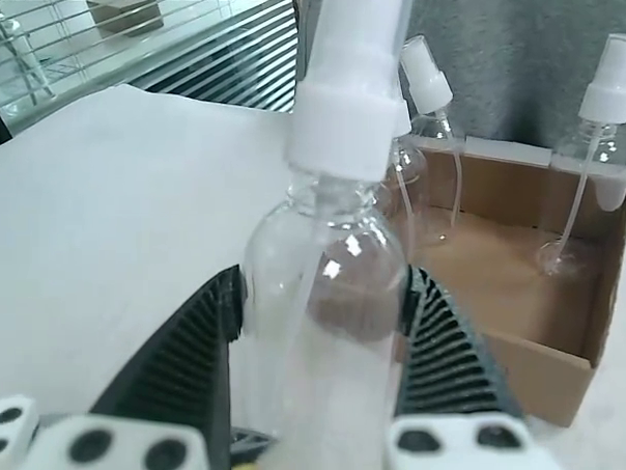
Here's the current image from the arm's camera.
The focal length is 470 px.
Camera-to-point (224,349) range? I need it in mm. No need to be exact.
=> 108
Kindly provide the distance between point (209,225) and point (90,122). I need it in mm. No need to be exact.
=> 362
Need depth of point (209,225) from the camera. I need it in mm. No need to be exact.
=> 435
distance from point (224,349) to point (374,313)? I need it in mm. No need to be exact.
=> 44
